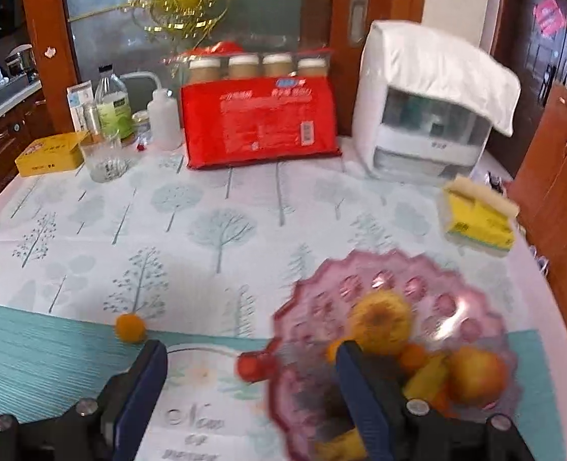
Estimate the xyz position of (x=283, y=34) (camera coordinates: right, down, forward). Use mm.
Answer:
(12, -440, 594)

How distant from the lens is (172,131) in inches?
23.40

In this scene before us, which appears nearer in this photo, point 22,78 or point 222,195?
point 222,195

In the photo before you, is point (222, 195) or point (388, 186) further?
point (388, 186)

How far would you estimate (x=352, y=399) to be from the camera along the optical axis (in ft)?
0.29

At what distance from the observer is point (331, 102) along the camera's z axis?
561 millimetres

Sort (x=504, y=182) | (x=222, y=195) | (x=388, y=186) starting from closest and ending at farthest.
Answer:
(x=222, y=195) → (x=388, y=186) → (x=504, y=182)

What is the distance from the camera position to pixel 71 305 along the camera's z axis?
0.33 m

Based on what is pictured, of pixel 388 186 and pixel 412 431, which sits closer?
pixel 412 431

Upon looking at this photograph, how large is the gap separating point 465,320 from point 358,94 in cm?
46.1

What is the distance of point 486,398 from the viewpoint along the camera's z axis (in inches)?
8.46

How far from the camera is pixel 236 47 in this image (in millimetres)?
512

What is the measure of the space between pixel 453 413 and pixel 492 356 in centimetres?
7.9

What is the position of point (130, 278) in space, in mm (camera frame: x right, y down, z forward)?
(-200, 60, 369)

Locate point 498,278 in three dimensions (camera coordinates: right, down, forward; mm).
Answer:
(361, 68, 423)

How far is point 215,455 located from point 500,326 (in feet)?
1.10

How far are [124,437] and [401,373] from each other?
0.26m

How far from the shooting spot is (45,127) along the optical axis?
1375 millimetres

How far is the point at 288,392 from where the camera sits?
23.3cm

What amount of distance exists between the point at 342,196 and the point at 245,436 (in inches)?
15.86

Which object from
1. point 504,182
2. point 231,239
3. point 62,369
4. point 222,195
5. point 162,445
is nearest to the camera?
point 162,445

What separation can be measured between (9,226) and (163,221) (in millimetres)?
335

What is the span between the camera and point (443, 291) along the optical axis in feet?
1.09
